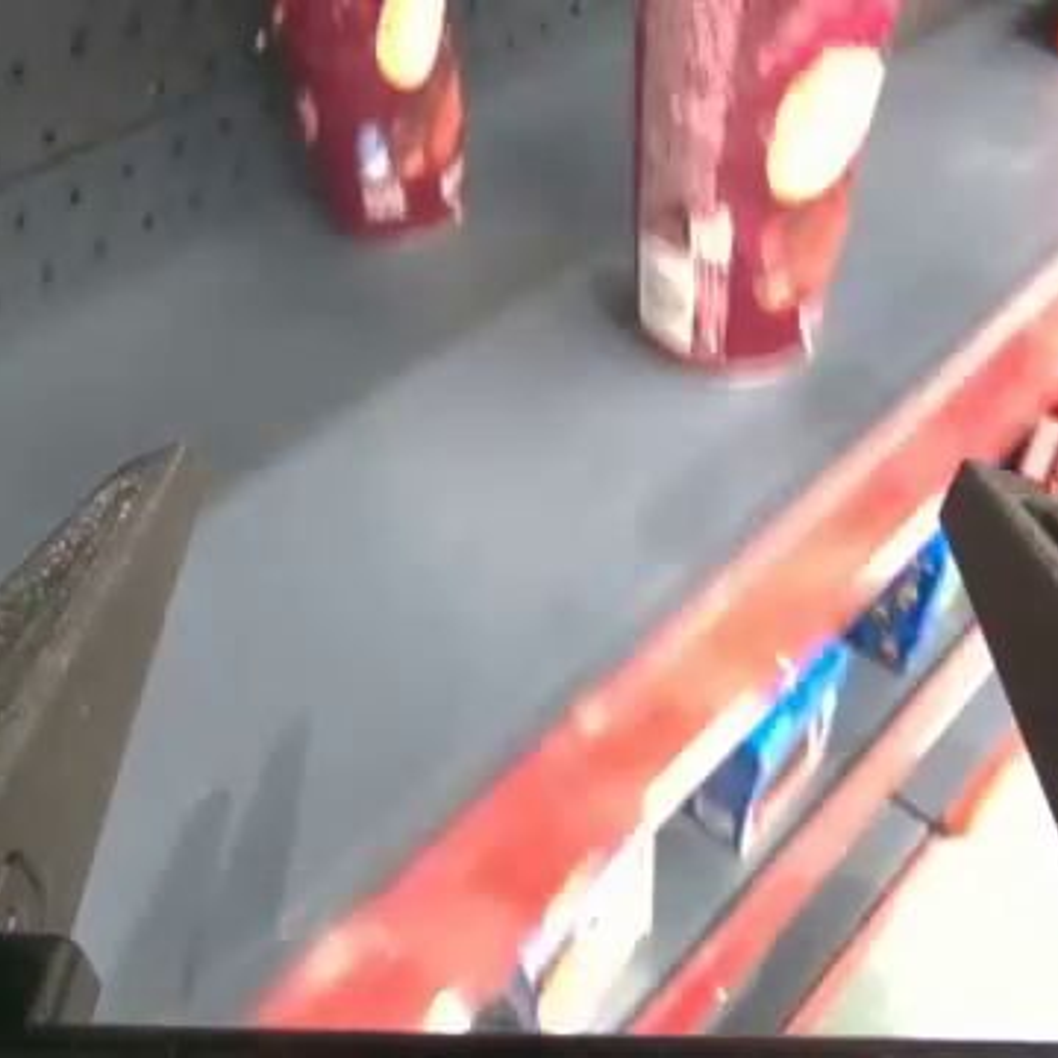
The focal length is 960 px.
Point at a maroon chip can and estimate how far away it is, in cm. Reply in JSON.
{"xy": [759, 69], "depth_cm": 28.3}
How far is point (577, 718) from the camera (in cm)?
25.8
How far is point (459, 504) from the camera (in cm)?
30.9
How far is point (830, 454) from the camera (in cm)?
31.8
